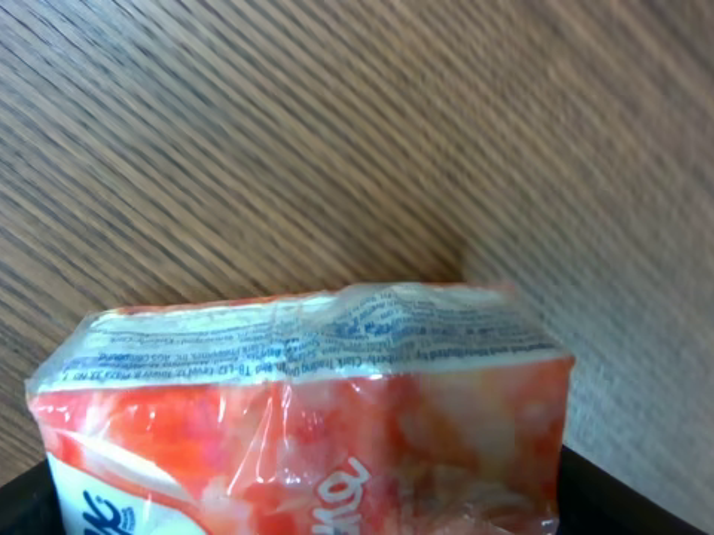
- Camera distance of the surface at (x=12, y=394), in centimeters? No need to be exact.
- 9cm
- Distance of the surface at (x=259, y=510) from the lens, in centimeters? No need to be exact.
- 6cm
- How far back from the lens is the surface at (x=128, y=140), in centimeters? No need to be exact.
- 8cm
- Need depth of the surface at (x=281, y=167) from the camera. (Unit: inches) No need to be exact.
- 3in
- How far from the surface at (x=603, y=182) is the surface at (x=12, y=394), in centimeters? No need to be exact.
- 12cm
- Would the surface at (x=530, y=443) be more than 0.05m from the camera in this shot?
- Yes
